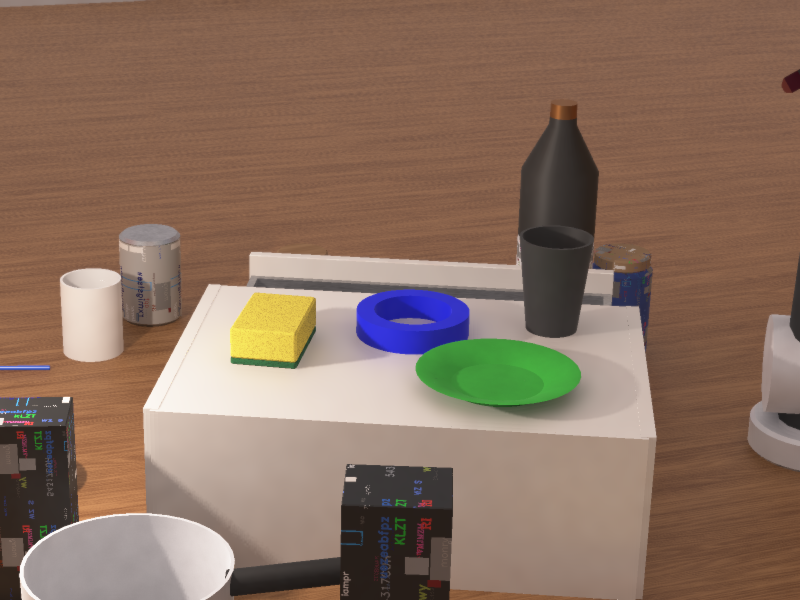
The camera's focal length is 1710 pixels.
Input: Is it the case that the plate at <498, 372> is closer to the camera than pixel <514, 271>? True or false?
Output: true
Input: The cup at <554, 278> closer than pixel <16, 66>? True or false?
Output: true
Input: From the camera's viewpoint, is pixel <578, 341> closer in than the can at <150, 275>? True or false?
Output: true
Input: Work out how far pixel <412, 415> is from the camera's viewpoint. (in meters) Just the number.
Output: 1.49
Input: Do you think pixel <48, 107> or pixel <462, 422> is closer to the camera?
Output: pixel <462, 422>
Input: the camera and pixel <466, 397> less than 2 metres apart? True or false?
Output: true
